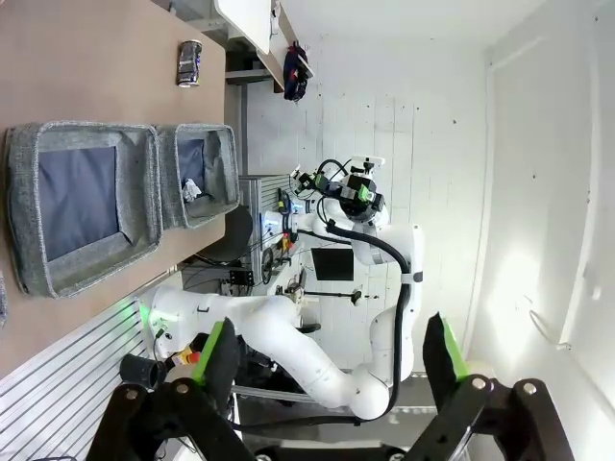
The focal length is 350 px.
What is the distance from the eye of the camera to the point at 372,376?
2.733 feet

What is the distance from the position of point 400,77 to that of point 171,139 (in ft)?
10.987

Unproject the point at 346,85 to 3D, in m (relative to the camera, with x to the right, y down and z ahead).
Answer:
(0.369, -1.590, 3.462)

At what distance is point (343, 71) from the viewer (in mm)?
3428

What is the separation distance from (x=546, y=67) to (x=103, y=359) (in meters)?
3.068

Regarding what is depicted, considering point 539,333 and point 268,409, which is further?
point 268,409

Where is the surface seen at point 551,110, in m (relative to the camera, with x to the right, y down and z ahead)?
(1.770, -0.925, 2.038)

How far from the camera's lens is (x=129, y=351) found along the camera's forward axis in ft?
2.601

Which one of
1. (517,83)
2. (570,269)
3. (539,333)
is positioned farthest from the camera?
(517,83)

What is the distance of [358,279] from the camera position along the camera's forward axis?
12.209 ft

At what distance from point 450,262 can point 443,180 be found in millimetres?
940

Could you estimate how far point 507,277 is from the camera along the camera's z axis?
114.98 inches

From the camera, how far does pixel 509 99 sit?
9.106ft

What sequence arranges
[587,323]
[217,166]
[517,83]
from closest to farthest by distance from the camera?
[217,166] → [587,323] → [517,83]

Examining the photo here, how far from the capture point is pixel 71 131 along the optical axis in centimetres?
41.2

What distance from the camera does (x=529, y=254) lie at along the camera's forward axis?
2488mm

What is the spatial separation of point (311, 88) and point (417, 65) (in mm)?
1171

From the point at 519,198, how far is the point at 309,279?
2.166 m

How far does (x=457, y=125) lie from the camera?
3.407m

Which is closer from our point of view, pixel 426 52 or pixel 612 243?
pixel 612 243

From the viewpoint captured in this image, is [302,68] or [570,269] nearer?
[570,269]

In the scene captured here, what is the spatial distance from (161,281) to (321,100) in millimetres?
3061

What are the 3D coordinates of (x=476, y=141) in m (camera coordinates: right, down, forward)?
(1.787, -1.025, 3.420)
